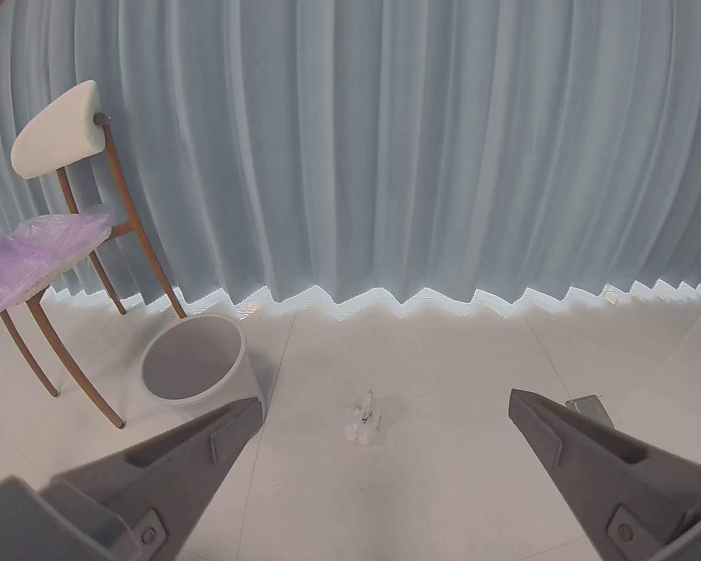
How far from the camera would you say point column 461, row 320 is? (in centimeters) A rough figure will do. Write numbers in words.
Eighty-two centimetres.

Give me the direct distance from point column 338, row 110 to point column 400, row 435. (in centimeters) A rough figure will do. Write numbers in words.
Seventy-six centimetres.

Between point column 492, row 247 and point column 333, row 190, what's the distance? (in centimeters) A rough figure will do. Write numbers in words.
Fifty centimetres.

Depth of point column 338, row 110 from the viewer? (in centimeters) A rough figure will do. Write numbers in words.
Fifty-seven centimetres.

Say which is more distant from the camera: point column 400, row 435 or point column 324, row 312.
Point column 324, row 312.

